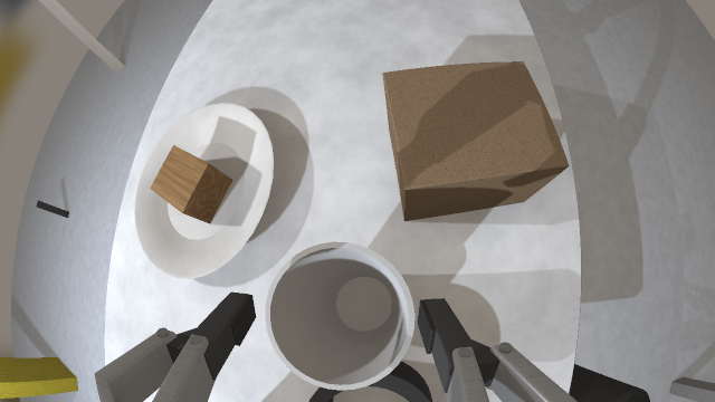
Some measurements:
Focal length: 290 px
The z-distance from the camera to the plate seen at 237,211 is 27 cm.
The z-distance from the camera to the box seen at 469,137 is 17 cm.
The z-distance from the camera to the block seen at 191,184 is 24 cm.
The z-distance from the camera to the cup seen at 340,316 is 23 cm.
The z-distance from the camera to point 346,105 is 29 cm.
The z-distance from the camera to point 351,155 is 28 cm.
